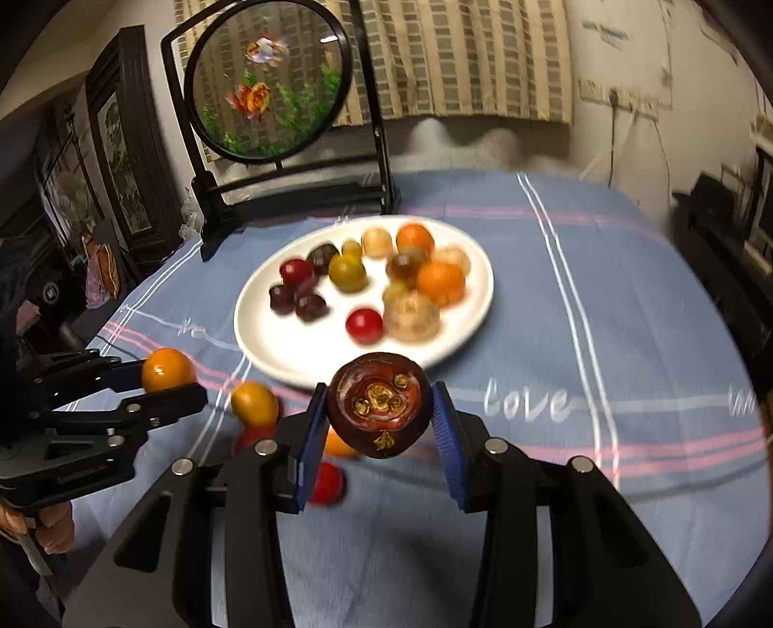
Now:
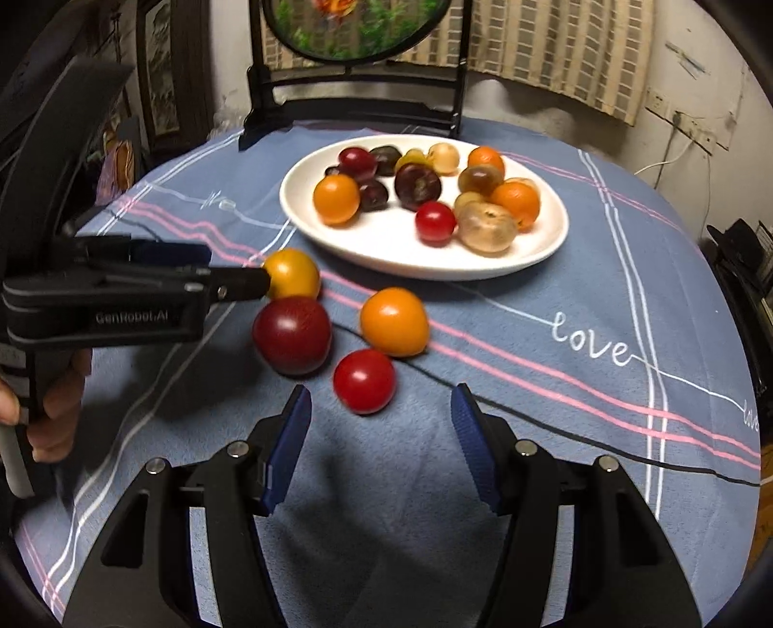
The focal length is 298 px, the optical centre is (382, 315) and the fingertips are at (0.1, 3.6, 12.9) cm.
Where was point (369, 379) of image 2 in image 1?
[325, 485]
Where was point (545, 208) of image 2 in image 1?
[474, 270]
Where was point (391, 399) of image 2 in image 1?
[340, 497]
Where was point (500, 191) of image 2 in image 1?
[424, 272]
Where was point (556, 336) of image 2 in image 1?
[488, 409]
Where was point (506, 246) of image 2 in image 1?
[431, 332]
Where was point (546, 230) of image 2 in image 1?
[475, 296]
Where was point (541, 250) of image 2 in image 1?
[470, 321]
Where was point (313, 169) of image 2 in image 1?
[260, 289]
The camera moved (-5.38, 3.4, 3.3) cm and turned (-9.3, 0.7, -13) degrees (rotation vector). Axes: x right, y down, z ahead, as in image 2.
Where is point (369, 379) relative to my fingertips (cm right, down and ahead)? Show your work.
Match in image 1: (325, 485)
Lens distortion: too large to triangulate
Depth by eye ~ 13.3 cm
Right of the camera = (x - centre x) * depth / focal length = (369 - 382) * 13.3 / 298 = -0.6 cm
Down from the camera = (y - centre y) * depth / focal length = (379 - 315) * 13.3 / 298 = 2.9 cm
From the fingertips = (right, down, depth) - fingertips = (-0.6, 2.9, 13.3) - (0.1, 3.6, 12.9) = (-0.7, -0.7, 0.4) cm
Is that point where the fingertips would close? maybe
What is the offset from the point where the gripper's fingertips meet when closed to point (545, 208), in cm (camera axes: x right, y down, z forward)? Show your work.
Match in image 1: (474, 270)
Lens distortion: too large to triangulate
Depth by eye ~ 23.5 cm
Right of the camera ~ 15.2 cm
Down from the camera ~ -10.0 cm
From the fingertips = (right, down, depth) - fingertips = (15.2, -10.0, 23.5) - (0.1, 3.6, 12.9) = (15.1, -13.6, 10.6) cm
Is that point where the fingertips would close? no
